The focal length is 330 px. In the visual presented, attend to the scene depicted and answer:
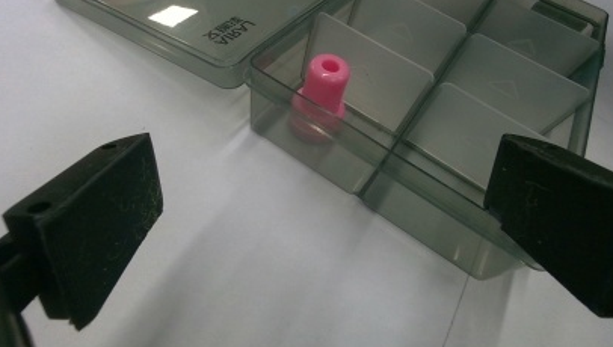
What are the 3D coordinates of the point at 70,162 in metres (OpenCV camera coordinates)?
(-0.100, -0.005, 0.136)

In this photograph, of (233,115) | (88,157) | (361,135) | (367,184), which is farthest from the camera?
(233,115)

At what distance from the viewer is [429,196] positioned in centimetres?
11.5

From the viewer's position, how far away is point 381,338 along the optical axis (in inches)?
4.82

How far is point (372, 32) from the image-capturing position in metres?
0.193

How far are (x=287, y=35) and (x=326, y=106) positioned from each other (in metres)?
0.035

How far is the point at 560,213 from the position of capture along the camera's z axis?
2.76 inches

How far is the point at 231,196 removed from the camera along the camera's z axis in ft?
0.463

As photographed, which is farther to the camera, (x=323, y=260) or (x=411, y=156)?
(x=411, y=156)

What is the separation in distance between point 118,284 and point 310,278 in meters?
0.070

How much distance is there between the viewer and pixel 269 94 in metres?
0.129

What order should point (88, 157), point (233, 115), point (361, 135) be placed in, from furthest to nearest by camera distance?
1. point (233, 115)
2. point (361, 135)
3. point (88, 157)

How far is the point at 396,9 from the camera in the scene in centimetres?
17.6

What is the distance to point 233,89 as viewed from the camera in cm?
17.2

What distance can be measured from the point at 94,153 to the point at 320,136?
80mm

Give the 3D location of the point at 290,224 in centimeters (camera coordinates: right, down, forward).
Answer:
(-0.7, 2.1, 14.0)

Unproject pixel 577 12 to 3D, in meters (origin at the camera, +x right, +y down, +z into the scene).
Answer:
(0.175, -0.104, 0.213)

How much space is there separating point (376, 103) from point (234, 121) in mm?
71

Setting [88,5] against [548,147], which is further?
[88,5]

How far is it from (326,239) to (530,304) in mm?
92

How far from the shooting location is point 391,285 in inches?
5.26

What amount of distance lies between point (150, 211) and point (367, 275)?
0.291ft

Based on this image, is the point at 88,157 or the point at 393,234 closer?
the point at 88,157
